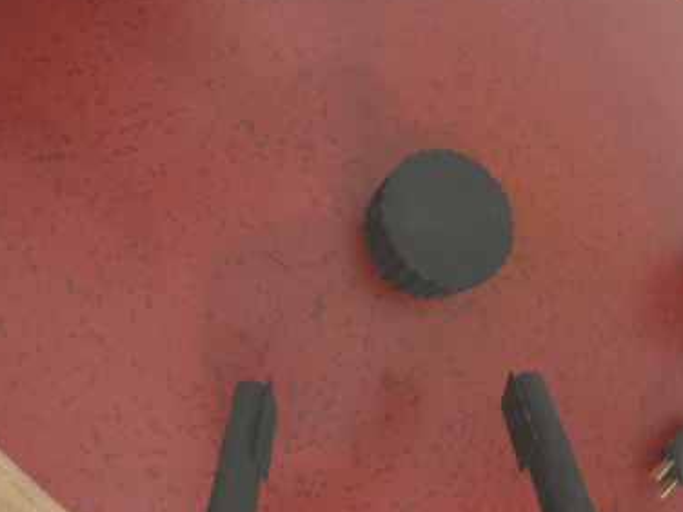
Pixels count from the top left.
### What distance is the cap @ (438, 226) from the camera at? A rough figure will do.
I'd say 0.16 meters.

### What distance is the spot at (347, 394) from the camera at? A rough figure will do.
Estimated at 0.16 meters.

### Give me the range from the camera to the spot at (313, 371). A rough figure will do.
Somewhere near 0.16 meters.

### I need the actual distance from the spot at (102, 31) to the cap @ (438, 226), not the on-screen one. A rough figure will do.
About 0.18 meters, straight-line.

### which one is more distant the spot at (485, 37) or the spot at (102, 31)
The spot at (485, 37) lies farther out.

